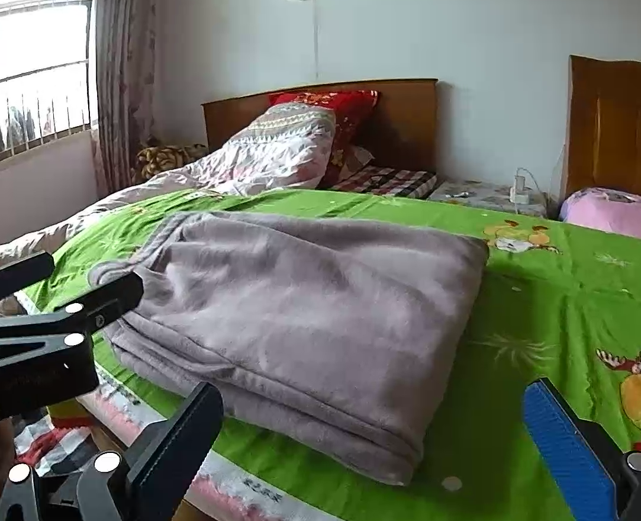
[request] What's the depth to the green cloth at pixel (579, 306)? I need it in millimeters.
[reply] Estimated at 276 millimeters.
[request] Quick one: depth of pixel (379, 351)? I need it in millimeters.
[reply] I'd estimate 196 millimeters.
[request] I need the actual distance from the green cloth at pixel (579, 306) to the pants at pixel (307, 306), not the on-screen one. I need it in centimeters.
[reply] That's roughly 25.0 centimeters.
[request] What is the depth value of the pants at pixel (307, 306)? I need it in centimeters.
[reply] Somewhere near 24.6 centimeters.
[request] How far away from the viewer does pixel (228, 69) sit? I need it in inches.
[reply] Around 79.5 inches.
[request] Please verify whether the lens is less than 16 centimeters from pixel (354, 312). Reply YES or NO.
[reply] NO
